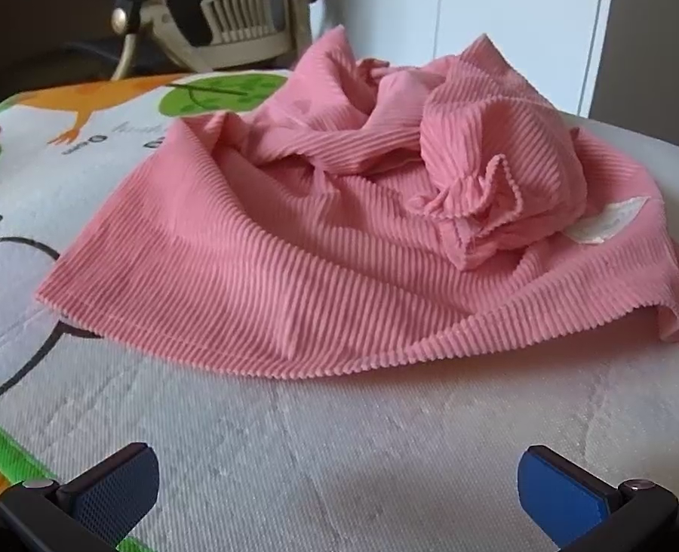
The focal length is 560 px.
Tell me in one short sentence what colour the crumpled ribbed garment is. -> The garment is pink.
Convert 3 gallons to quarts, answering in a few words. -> 12 quarts
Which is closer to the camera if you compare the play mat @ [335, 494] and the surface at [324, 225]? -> play mat @ [335, 494]
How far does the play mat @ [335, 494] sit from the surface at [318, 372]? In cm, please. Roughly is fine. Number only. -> 5
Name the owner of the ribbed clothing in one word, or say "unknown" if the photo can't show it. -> Unknown
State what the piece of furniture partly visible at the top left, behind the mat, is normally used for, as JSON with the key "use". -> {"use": "sitting on"}
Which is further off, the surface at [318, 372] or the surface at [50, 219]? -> surface at [50, 219]
